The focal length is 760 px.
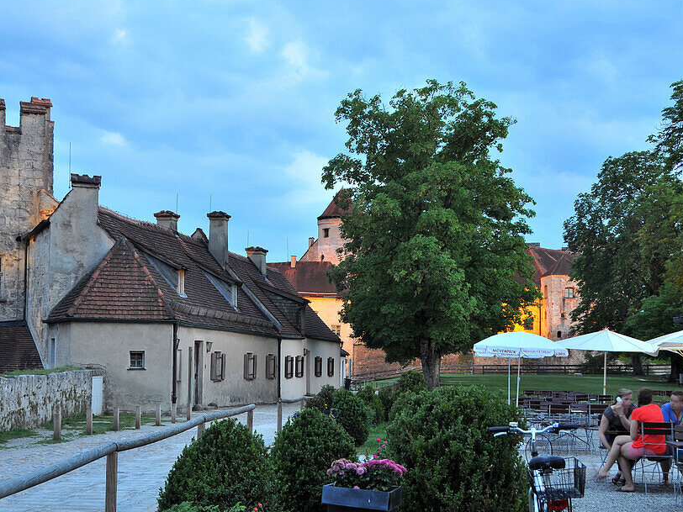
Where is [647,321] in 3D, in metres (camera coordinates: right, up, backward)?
(17.52, -3.76, -43.40)

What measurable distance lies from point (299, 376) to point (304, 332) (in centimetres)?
239

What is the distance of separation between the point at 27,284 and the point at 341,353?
82.8 feet

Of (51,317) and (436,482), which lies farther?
(51,317)

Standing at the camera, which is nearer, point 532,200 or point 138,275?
point 138,275

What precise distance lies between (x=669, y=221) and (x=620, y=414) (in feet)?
105

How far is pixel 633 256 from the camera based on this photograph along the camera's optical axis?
4739 cm

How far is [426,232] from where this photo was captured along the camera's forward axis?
31.4m

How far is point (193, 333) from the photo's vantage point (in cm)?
2748

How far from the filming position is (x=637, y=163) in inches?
1980

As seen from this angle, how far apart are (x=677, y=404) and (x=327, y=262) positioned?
64.5 m

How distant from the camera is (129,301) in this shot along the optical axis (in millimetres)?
25730

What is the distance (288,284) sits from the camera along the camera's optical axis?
51.2 metres

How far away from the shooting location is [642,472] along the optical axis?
1182 cm

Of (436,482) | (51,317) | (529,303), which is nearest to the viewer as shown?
(436,482)

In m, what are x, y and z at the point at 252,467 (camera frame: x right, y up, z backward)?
(-0.89, -2.12, -7.57)

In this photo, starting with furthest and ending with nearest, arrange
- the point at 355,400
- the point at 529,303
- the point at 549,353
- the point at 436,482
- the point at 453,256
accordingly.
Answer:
the point at 529,303
the point at 453,256
the point at 549,353
the point at 355,400
the point at 436,482

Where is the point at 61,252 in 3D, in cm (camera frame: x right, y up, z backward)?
(-1001, 12, -2707)

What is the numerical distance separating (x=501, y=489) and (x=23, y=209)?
98.2ft

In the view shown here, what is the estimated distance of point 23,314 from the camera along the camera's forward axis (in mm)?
31944

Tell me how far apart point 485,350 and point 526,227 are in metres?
14.9

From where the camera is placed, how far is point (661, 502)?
992 centimetres

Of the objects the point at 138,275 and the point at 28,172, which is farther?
the point at 28,172
